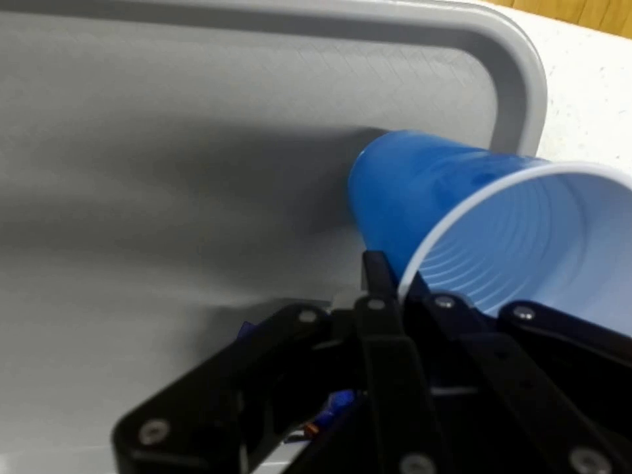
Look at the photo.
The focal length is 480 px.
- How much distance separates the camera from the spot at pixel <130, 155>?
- The z-distance from the camera to the spot at pixel <130, 155> is 24.7 centimetres.
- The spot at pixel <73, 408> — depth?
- Seen from the camera, the spot at pixel <73, 408> lies at a depth of 30.4 centimetres.
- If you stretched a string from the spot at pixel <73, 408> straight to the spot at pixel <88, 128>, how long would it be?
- Measured point to point, the spot at pixel <73, 408> and the spot at pixel <88, 128> are 18.2 centimetres apart.
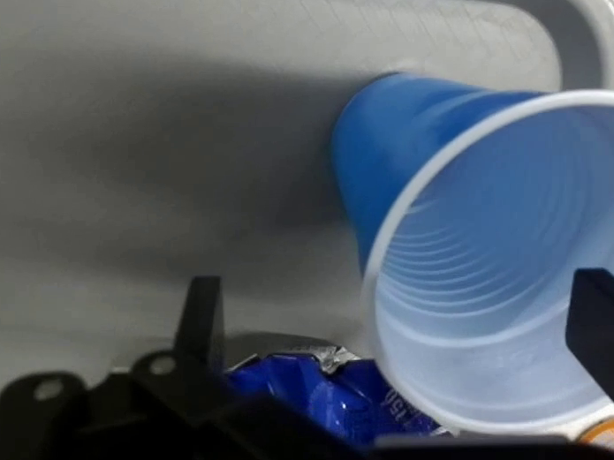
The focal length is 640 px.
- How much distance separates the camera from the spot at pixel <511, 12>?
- The z-distance from the camera to the spot at pixel <511, 12> is 25.5 centimetres.
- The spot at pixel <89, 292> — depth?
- Seen from the camera, the spot at pixel <89, 292> lies at a depth of 26.7 centimetres.
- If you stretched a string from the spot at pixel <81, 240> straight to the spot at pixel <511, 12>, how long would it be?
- Measured point to point, the spot at pixel <81, 240> and the spot at pixel <511, 12> are 19.3 centimetres apart.
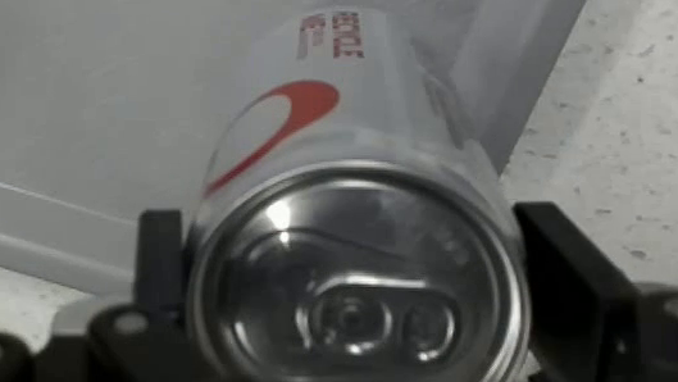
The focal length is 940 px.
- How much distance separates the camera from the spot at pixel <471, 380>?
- The z-distance from the camera to the spot at pixel <471, 380> is 16.1 centimetres.
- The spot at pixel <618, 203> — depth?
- Seen from the camera, the spot at pixel <618, 203> lies at a depth of 30.5 centimetres.
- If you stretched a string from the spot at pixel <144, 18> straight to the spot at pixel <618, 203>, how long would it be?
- Measured point to point, the spot at pixel <144, 18> and the spot at pixel <618, 203> are 15.5 centimetres apart.
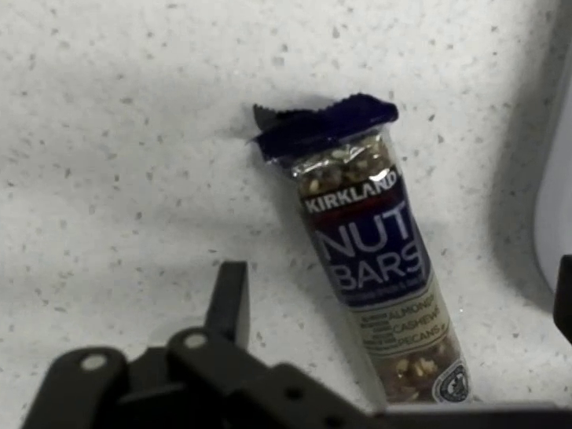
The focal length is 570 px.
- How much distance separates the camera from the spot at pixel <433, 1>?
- The z-distance from the camera to the spot at pixel <433, 1> is 17.1 centimetres.
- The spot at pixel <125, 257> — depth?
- Seen from the camera, the spot at pixel <125, 257> lies at a depth of 21.0 centimetres.
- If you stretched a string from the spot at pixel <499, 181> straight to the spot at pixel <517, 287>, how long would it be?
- Measured point to point, the spot at pixel <499, 181> and the spot at pixel <517, 287> are 4.5 centimetres apart.
